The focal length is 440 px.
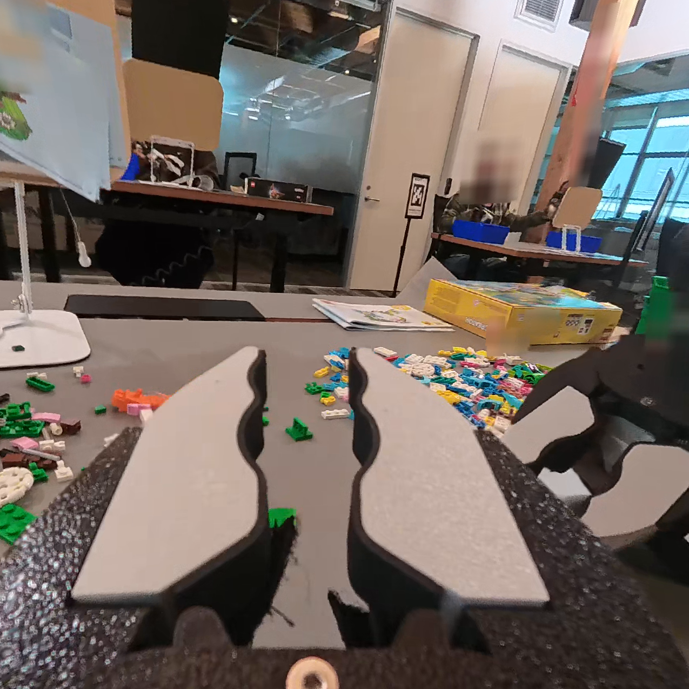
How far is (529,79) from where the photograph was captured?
15.932 feet

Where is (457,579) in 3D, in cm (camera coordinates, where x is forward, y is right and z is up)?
(6.4, 1.7, -3.6)

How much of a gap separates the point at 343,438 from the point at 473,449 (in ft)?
0.822

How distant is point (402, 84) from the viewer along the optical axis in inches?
169.05

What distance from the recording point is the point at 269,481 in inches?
10.46

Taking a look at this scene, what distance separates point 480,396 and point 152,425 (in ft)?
1.338

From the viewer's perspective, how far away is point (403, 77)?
168.19 inches

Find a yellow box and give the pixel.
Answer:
(519, 315)

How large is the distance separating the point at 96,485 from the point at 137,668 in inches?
1.49

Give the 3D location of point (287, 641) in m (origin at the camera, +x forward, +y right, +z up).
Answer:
(0.167, -0.024, -0.124)

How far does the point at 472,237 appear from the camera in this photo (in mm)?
2864

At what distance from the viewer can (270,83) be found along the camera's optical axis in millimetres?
3780

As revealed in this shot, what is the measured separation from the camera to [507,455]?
0.090 metres

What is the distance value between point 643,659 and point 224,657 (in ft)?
0.175

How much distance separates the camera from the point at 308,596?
190 mm
